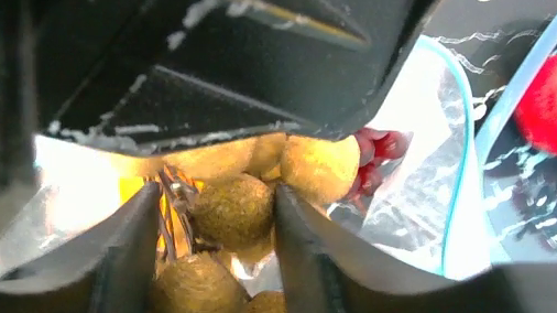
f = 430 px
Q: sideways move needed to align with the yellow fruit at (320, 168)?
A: 3.6 cm to the right
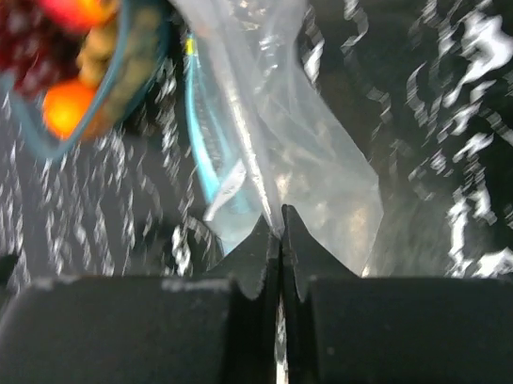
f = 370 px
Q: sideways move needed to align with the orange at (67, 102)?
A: 23.2 cm to the left
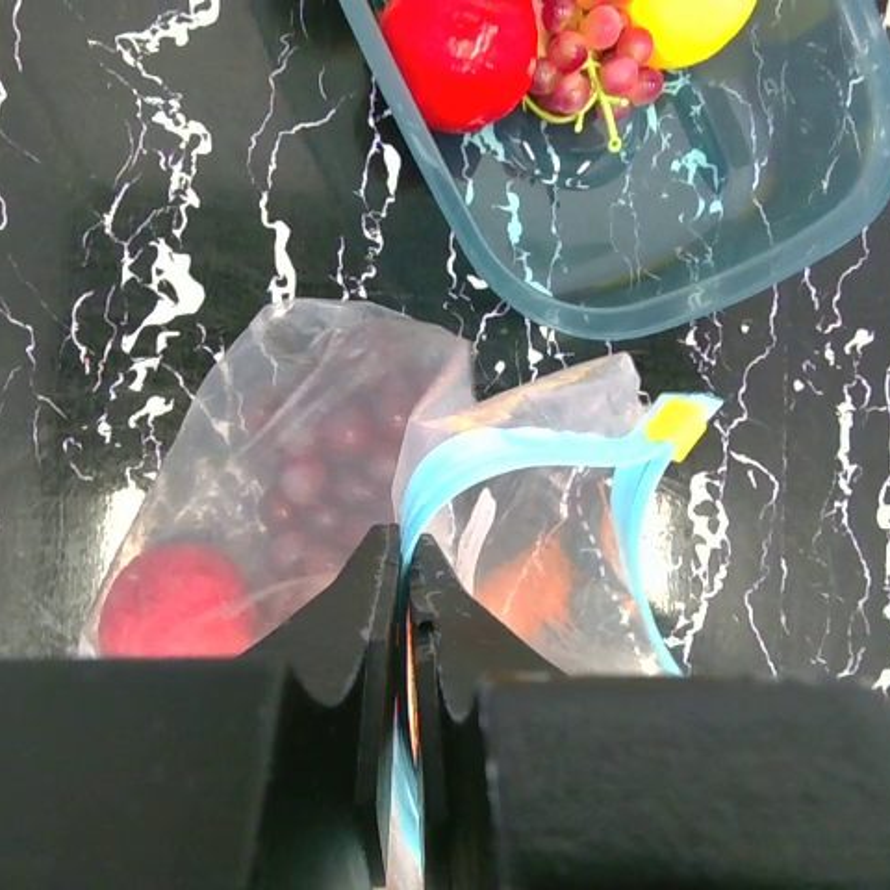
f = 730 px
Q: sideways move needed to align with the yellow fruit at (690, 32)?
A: 14.2 cm to the right
